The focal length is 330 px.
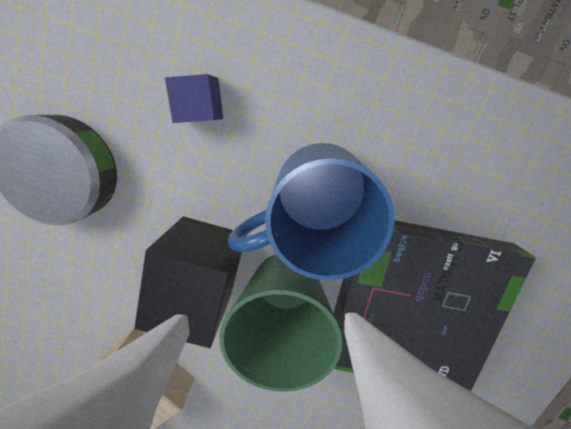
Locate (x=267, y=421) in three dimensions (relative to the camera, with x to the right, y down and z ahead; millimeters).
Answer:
(-20, 231, 361)

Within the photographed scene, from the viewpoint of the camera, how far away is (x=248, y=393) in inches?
13.79

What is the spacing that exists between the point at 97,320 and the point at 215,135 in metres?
0.226

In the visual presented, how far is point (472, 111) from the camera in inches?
9.99

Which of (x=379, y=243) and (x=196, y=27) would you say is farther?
(x=196, y=27)

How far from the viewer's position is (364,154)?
10.53 inches

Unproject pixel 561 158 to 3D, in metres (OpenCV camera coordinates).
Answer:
(0.219, -0.044, 0.261)

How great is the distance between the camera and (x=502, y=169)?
0.872 feet

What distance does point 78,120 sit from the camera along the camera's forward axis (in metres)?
0.264

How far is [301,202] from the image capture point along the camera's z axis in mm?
278

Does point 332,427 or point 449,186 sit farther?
point 332,427

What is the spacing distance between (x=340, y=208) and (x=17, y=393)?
41.5 cm

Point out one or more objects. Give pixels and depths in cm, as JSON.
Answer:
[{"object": "can", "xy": [52, 168], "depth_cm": 24.8}, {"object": "box", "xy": [188, 279], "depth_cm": 22.5}, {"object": "cup", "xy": [281, 330], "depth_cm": 28.5}, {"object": "mug", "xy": [322, 214], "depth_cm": 28.1}, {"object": "cube", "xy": [194, 98], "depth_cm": 23.2}]

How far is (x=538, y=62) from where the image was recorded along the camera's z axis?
39.15 inches

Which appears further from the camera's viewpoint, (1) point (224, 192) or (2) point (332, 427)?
(2) point (332, 427)

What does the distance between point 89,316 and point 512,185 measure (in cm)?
40.9

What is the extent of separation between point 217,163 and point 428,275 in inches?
7.69

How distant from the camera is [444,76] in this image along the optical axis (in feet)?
0.811
